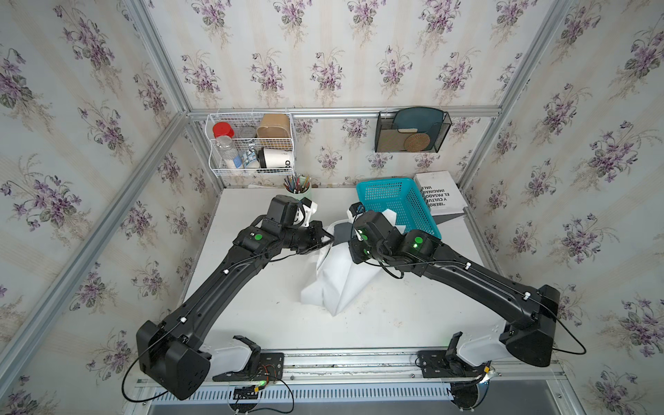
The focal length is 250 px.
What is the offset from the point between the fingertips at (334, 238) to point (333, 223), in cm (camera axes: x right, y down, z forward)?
-0.3, -4.4, 1.6
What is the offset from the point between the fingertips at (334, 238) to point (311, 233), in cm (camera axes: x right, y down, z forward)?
-5.8, -2.3, -8.0
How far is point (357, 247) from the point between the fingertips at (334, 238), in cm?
10.7
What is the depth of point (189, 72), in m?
0.87
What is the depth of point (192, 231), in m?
1.03
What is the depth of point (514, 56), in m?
0.84
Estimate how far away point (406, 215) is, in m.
1.11
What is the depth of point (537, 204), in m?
0.84
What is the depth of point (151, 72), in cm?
79.5
